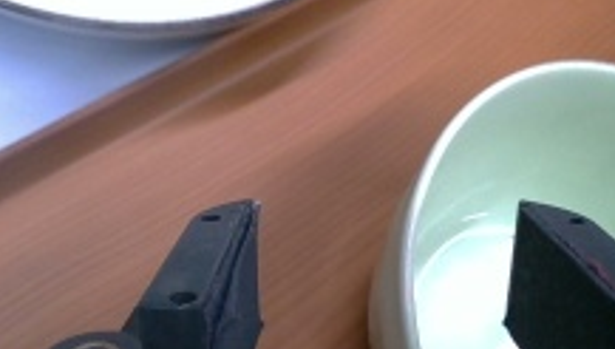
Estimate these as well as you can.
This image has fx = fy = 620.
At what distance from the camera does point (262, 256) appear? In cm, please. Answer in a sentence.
I'd estimate 17.9 centimetres.
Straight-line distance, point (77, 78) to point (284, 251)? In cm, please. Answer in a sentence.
I get 7.9 centimetres.
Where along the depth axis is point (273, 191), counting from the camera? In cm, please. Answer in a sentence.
I'd say 18.7 centimetres.
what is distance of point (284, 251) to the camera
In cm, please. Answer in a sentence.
The camera is 18.1 centimetres from point (284, 251).
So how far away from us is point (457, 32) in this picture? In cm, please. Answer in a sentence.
It's 22.9 centimetres away.
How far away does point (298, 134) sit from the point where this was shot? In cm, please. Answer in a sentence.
The depth is 19.6 centimetres.
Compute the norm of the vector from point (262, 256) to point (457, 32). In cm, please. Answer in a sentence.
They're about 11.4 centimetres apart.
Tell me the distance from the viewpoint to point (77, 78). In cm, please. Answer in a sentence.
That's 18.4 centimetres.
